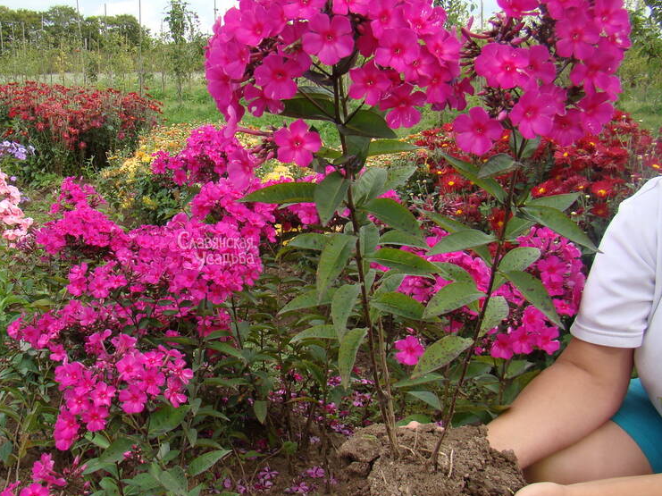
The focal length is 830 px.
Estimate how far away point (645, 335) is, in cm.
89.7
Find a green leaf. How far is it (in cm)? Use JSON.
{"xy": [559, 224], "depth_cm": 72.9}
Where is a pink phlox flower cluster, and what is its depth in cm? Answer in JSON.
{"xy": [332, 27], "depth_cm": 67.2}
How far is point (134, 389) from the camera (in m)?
0.903
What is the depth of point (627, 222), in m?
0.896
